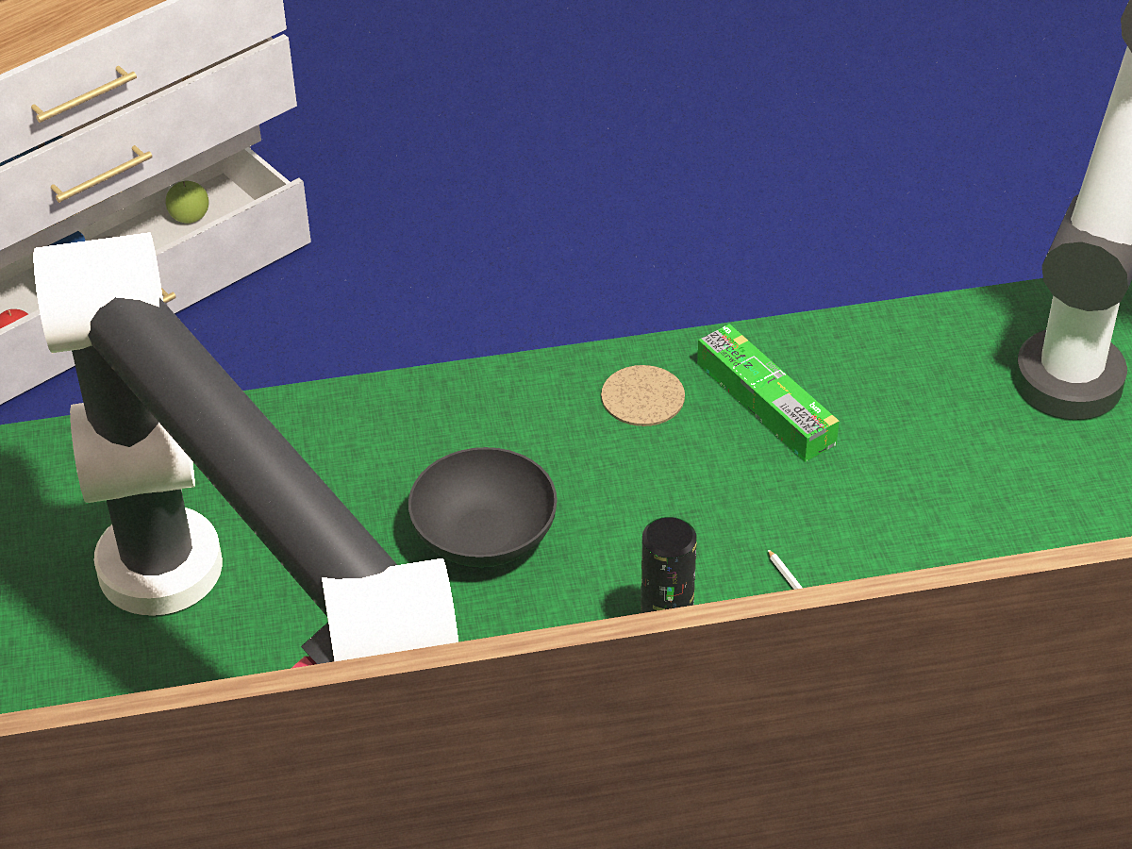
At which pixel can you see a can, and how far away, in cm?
[668,564], 209.2 cm

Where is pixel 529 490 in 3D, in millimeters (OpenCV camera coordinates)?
(-39, 70, 2297)

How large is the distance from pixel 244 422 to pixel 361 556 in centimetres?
16.6

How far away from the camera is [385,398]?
2428 mm

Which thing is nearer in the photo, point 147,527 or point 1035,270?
point 147,527

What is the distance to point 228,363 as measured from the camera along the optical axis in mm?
3445

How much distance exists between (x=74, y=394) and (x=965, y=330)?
153.1 centimetres

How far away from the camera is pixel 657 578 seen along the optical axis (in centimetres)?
211.1

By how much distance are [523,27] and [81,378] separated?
7.187 ft

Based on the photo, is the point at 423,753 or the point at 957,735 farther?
the point at 957,735

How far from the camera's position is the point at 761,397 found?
7.770ft

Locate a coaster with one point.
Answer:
(642,395)

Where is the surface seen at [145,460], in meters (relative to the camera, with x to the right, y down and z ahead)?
(-0.403, 0.035, 2.077)

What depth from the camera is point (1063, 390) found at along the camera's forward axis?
2374 mm

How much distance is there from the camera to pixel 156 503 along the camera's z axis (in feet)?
6.999

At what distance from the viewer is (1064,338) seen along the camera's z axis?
2.344 meters

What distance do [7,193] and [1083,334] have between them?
1.604m

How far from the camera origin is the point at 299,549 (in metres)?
1.864

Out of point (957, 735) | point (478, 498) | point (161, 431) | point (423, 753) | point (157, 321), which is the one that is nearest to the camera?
point (423, 753)
